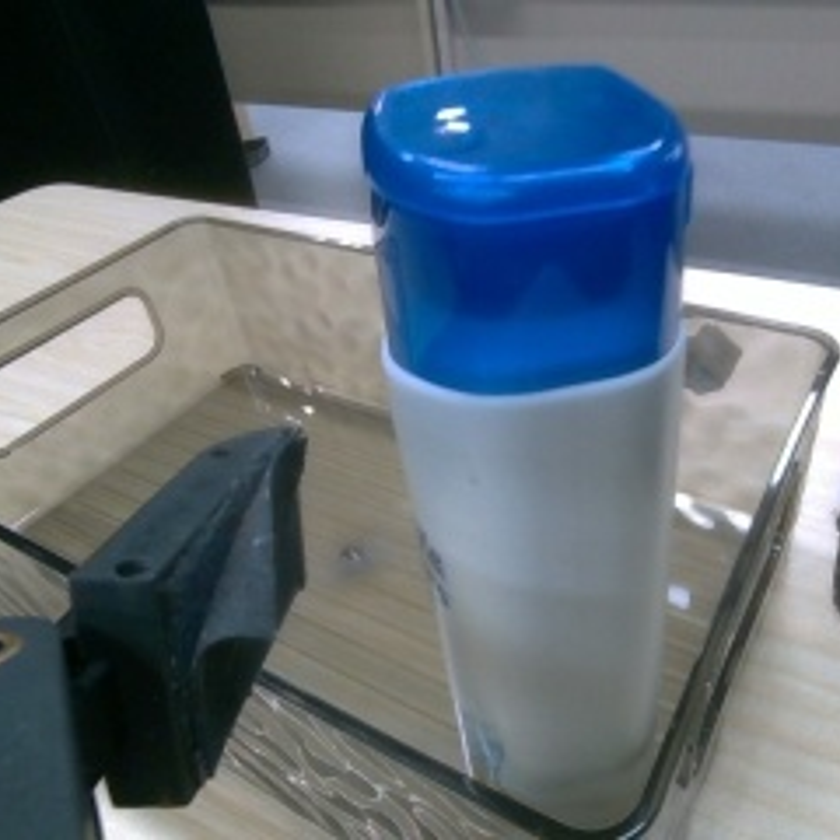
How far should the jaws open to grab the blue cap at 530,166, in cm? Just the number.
3.0
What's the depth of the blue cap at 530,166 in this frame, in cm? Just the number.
6.7
